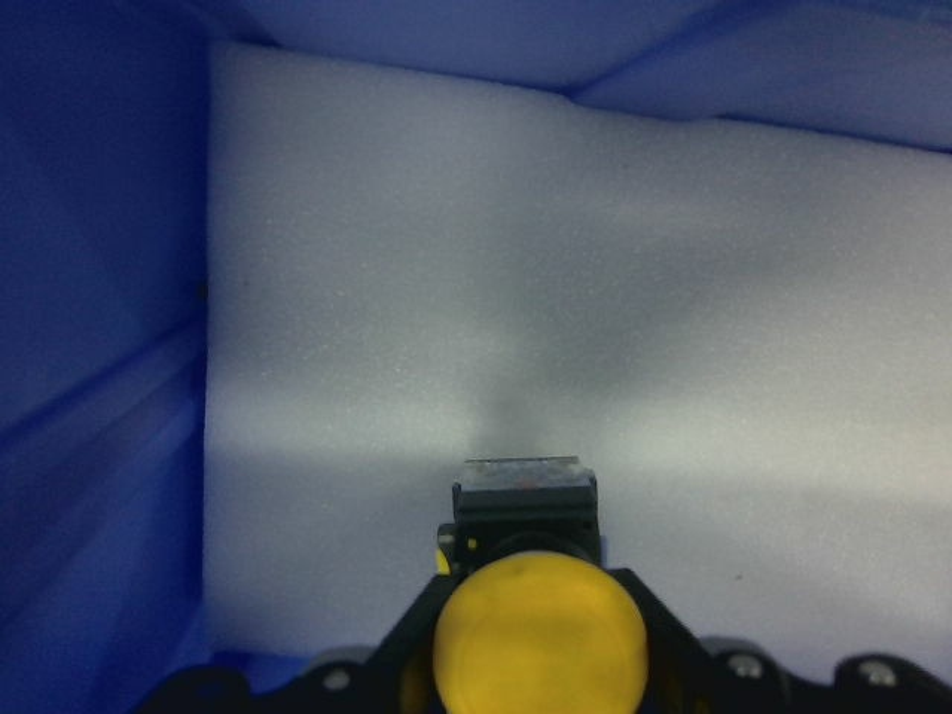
end effector tip to the yellow button at 540,632 distance: 4.6 cm
